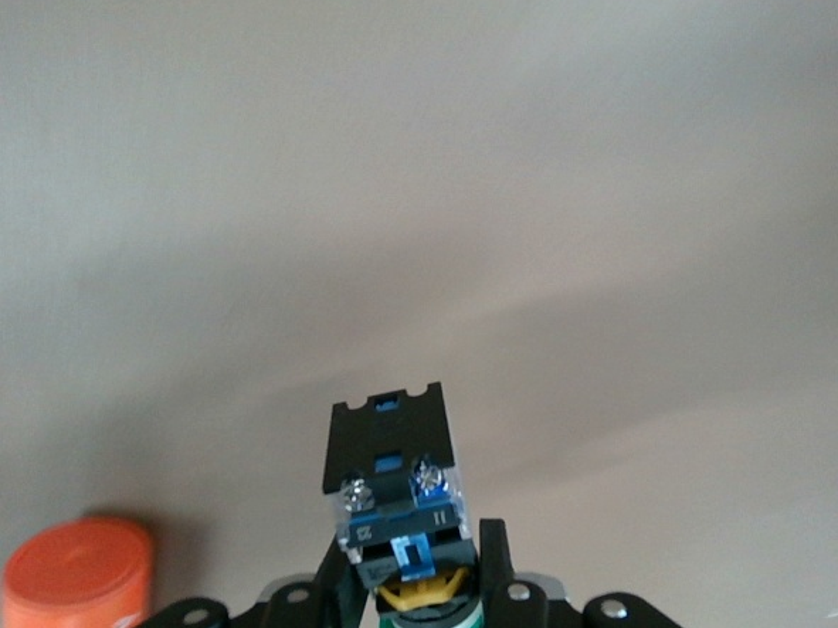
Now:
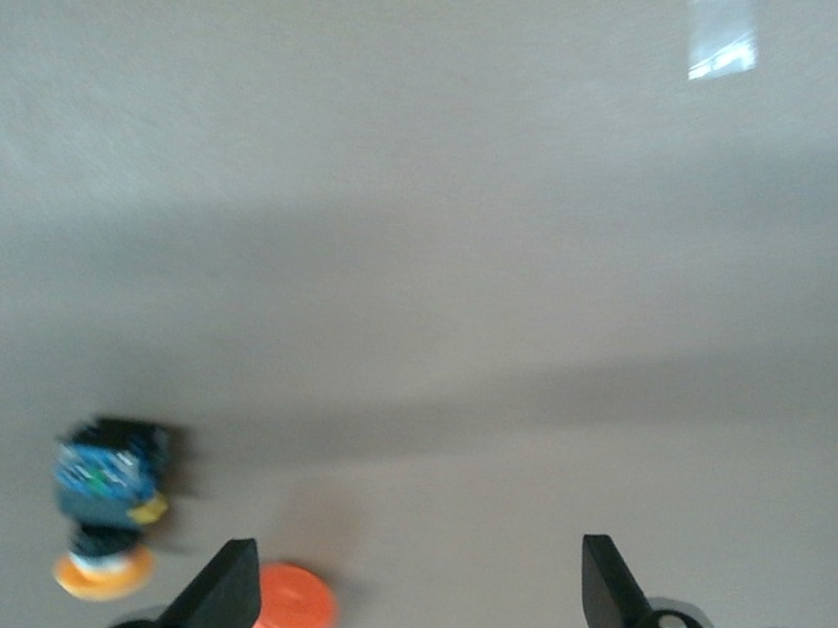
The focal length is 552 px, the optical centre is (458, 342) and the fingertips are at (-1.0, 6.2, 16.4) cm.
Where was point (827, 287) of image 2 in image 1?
out of view
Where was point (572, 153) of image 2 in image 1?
out of view
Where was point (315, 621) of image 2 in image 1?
[118, 574]
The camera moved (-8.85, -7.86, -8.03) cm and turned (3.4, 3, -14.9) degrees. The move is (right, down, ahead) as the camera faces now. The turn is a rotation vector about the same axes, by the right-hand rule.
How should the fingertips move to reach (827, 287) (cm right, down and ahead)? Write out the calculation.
Same point in image 1: out of view, so can't triangulate
Depth ≈ 25.1 cm
Right of the camera ≈ 17.0 cm
Down from the camera ≈ -2.5 cm
From the fingertips = (right, down, depth) - fingertips = (17.0, -2.5, 25.1) - (-1.0, 6.2, 16.4) = (18.0, -8.7, 8.7) cm
Would the fingertips close on that exact spot? no
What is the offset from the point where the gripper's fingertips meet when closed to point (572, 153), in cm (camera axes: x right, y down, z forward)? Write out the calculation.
Same point in image 1: out of view, so can't triangulate
Depth ≈ 23.0 cm
Right of the camera = (x - centre x) × depth / focal length = (572 - 458) × 23.0 / 552 = 4.8 cm
Down from the camera = (y - centre y) × depth / focal length = (153 - 342) × 23.0 / 552 = -7.9 cm
From the fingertips = (right, down, depth) - fingertips = (4.8, -7.9, 23.0) - (-1.0, 6.2, 16.4) = (5.8, -14.1, 6.6) cm
Would the fingertips close on that exact spot? no
